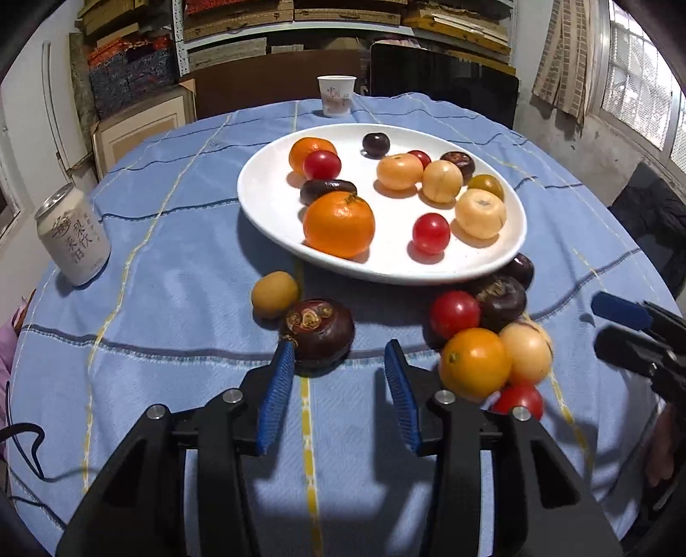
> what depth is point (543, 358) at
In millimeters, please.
107 millimeters
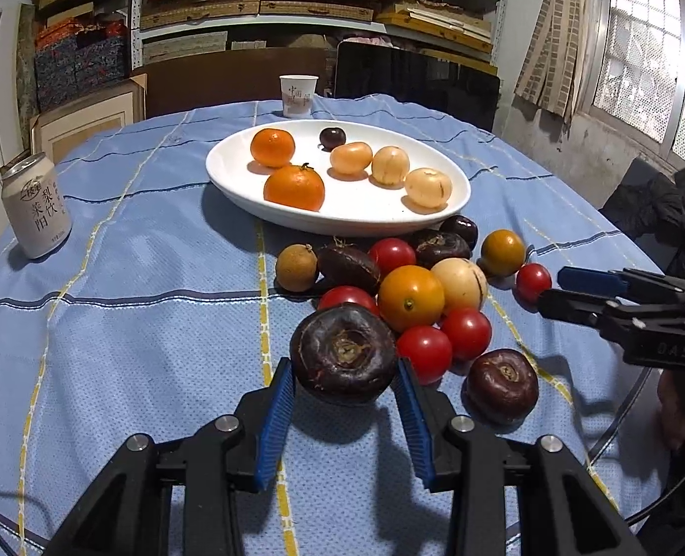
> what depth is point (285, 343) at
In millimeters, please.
159 millimeters
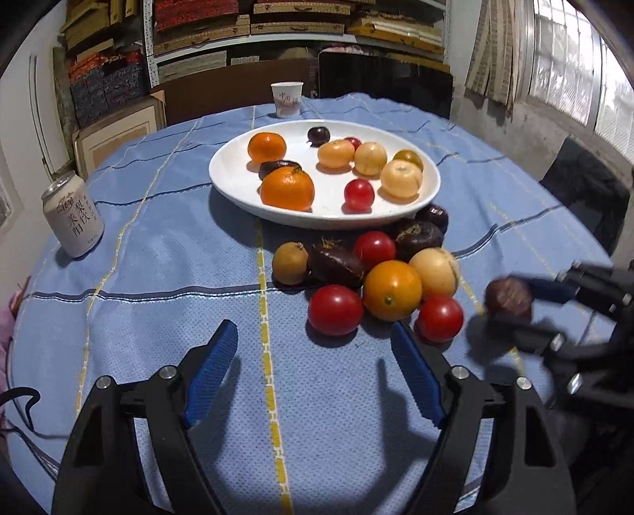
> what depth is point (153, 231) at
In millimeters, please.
211 millimeters
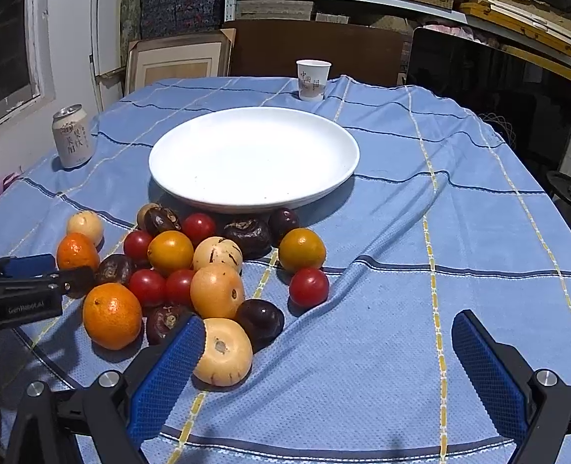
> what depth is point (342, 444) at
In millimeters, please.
144 millimeters
